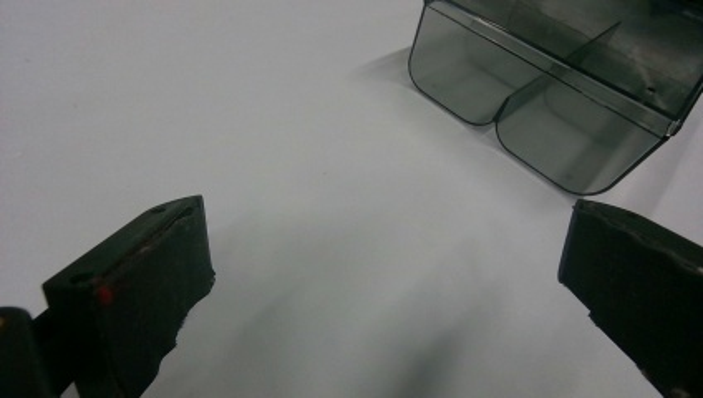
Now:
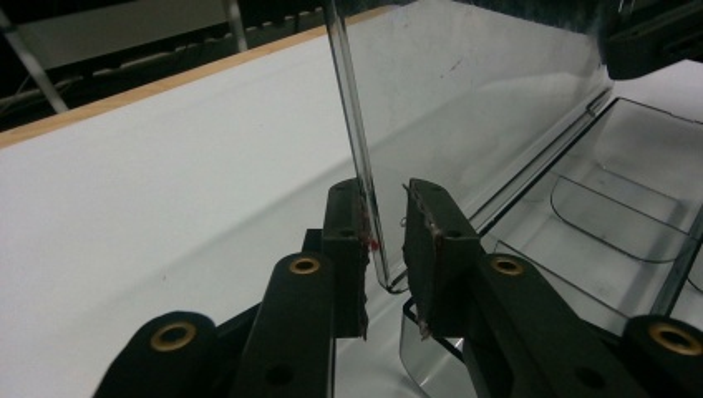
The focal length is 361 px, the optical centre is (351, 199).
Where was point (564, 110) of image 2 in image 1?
out of view
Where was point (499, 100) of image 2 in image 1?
out of view
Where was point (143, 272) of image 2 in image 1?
[212, 14]
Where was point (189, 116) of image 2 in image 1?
out of view
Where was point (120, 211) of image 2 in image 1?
out of view
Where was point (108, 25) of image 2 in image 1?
out of view
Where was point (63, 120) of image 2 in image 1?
out of view
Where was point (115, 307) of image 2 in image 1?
[196, 27]
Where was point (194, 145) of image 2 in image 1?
out of view
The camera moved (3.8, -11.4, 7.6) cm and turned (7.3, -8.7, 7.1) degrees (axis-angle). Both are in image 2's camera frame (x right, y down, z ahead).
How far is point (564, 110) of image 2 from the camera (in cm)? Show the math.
In image 1: out of view, so can't triangulate
Depth by eye ≈ 17.5 cm
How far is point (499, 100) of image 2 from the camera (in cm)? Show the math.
In image 1: out of view, so can't triangulate
Depth by eye ≈ 12.4 cm
